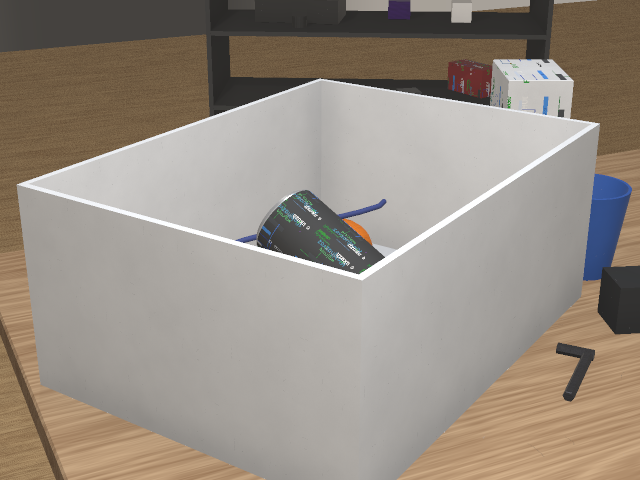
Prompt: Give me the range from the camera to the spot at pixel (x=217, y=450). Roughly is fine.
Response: 718 millimeters

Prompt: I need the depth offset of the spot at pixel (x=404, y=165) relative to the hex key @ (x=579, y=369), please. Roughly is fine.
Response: 203 millimeters

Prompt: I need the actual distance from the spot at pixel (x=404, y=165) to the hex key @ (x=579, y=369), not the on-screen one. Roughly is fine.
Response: 298 millimeters

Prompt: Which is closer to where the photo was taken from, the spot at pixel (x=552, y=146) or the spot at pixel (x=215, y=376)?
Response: the spot at pixel (x=215, y=376)

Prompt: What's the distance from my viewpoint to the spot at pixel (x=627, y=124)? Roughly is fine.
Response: 3922 millimeters

